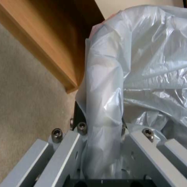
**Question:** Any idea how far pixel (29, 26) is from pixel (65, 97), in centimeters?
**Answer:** Approximately 25.1 cm.

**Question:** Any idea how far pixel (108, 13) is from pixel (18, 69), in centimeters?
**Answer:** Approximately 30.3 cm.

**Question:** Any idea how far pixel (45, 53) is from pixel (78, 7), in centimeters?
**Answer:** Approximately 29.9 cm.

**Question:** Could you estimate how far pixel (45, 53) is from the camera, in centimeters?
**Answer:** Close to 41.5 cm.

